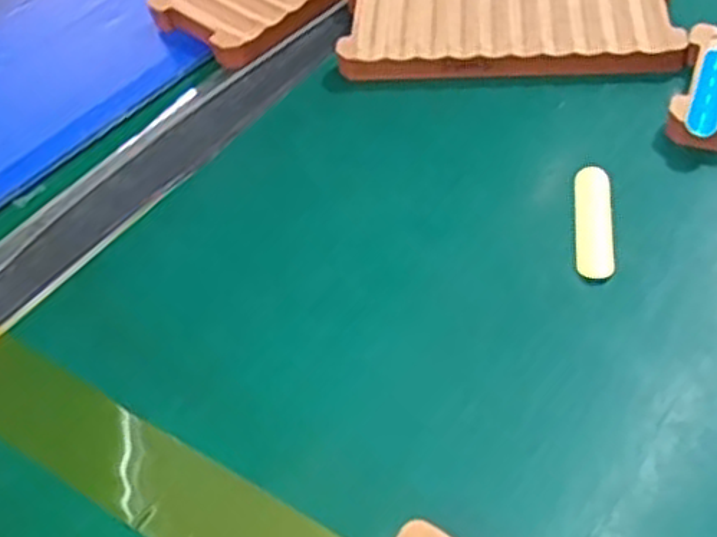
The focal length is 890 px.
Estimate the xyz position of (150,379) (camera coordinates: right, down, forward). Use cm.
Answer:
(-7.9, 4.2, 35.7)

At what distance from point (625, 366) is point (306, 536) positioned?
0.448 ft

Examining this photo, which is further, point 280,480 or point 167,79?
point 167,79

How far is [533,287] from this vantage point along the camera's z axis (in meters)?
0.361

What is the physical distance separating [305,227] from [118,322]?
0.283 feet

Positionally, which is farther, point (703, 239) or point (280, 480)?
point (703, 239)

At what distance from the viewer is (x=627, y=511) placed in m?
0.303

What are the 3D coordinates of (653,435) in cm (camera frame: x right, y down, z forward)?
(10.7, 6.0, 31.8)

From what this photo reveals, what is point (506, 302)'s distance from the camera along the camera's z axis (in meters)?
0.357

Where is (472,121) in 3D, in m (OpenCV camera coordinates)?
(0.056, -0.072, 0.430)

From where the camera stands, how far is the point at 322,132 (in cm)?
43.7

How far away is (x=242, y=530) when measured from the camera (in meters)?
0.284

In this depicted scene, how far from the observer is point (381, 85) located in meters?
0.451

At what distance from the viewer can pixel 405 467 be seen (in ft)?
1.054

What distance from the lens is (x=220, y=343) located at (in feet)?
1.195

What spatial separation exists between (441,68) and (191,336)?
18.6 cm

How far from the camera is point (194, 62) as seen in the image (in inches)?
19.31

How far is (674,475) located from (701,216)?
128 mm

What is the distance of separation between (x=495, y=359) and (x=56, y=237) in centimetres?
20.6

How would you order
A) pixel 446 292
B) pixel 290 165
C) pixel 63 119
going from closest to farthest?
pixel 446 292
pixel 290 165
pixel 63 119

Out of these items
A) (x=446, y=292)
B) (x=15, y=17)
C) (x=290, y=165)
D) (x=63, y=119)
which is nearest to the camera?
(x=446, y=292)

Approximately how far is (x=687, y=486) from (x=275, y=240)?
0.195m

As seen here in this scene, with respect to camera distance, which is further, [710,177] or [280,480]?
[710,177]
